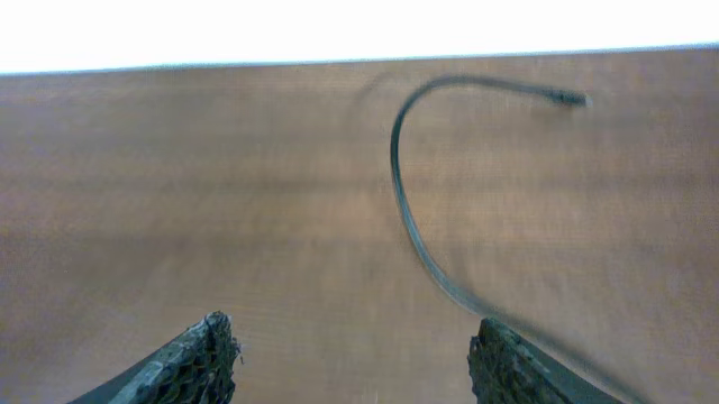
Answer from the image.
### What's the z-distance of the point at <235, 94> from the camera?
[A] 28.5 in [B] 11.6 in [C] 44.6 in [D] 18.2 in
[B]

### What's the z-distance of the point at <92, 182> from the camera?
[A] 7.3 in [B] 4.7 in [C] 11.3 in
[C]

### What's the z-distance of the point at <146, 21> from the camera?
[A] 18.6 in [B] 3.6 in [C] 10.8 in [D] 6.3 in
[C]

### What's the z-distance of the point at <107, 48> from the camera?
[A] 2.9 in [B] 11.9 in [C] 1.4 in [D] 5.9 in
[B]

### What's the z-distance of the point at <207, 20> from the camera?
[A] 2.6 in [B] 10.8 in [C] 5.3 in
[B]

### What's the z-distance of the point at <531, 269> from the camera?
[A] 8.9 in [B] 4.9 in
[A]

